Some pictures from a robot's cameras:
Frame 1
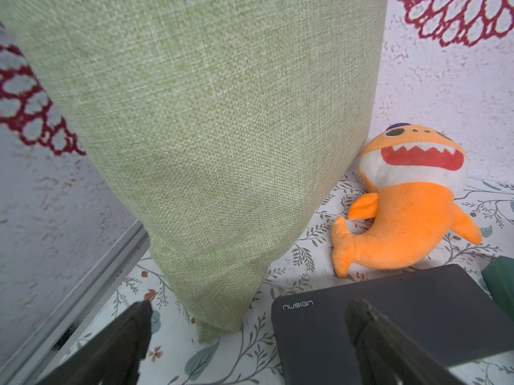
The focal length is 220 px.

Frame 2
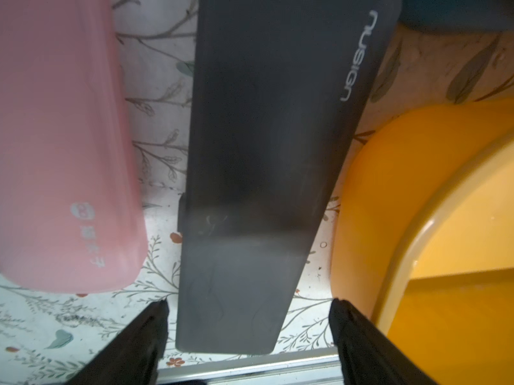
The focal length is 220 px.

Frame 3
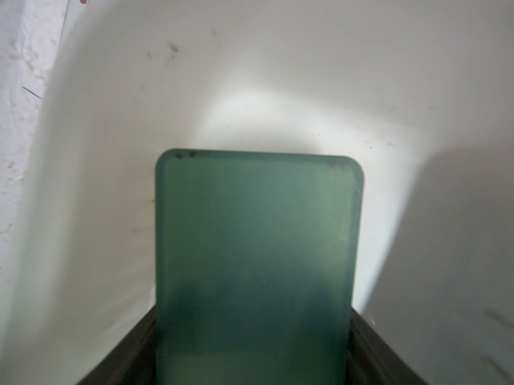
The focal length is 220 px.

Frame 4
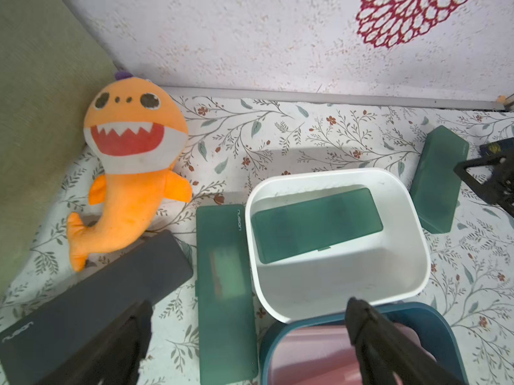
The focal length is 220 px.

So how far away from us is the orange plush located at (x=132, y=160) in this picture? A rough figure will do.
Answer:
~23cm
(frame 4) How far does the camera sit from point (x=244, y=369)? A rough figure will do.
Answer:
~25cm
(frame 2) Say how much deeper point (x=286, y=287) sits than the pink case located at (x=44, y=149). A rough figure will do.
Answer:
~3cm
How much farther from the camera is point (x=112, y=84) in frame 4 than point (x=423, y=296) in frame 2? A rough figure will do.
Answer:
8cm
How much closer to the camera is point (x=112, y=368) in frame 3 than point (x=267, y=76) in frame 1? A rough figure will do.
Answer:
5cm
